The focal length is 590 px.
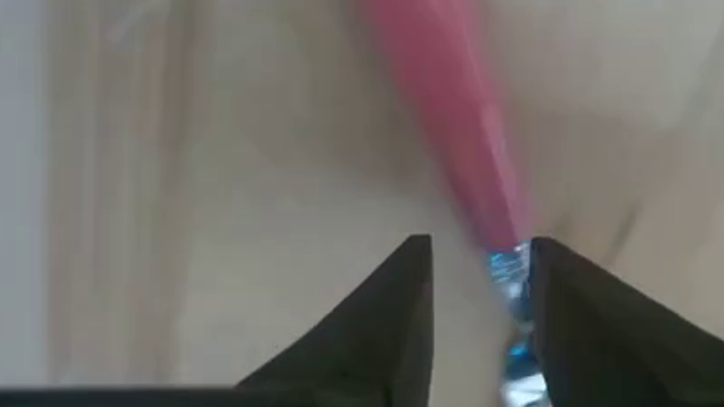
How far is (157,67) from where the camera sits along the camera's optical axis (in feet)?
0.332

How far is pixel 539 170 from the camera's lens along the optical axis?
4.52 inches

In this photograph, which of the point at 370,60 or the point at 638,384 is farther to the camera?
the point at 370,60

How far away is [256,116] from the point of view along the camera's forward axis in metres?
0.106

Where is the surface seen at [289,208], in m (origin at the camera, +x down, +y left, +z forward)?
(0.001, 0.014, 0.116)

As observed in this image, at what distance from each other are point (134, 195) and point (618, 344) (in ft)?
0.286

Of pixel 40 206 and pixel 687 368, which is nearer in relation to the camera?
pixel 687 368

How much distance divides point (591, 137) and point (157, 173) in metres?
0.083

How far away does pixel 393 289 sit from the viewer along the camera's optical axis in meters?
0.083

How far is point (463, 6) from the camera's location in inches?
3.83

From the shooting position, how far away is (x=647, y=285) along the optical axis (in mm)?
133

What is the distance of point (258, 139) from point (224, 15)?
23mm

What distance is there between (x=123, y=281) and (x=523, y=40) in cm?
9.0

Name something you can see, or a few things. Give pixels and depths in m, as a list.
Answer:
- red-handled fork (400, 31): 0.098 m

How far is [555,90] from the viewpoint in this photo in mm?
106

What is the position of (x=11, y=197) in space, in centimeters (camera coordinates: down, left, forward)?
(-0.1, 6.2, 11.2)

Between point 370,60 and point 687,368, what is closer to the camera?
point 687,368

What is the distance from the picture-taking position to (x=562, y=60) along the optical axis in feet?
0.339
